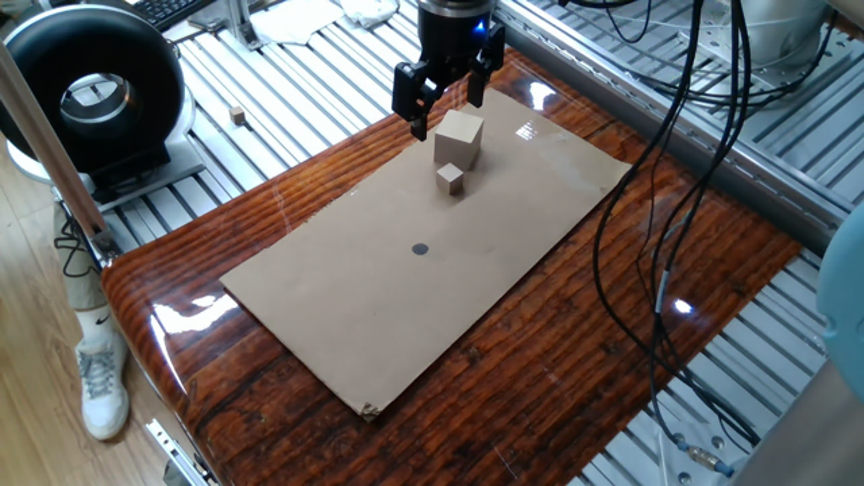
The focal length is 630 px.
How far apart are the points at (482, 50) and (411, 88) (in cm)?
13.1
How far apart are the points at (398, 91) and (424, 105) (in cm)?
3.5
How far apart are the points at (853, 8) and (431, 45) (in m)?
0.374
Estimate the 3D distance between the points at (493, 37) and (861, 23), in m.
0.394
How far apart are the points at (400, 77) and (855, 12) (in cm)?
40.2
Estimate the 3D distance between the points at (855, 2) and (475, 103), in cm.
44.9
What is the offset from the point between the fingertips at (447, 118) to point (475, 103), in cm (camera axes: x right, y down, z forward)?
3.5, -2.1, 1.3
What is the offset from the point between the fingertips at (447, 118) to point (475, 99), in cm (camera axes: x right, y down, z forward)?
3.4, -2.5, 0.9
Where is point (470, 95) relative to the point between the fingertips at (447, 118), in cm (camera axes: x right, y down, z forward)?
2.8, -3.0, 1.3
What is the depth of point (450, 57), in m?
0.659
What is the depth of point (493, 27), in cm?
68.9
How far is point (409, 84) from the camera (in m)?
0.640
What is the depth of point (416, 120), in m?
0.696
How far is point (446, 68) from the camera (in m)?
0.661
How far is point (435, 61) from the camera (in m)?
0.647
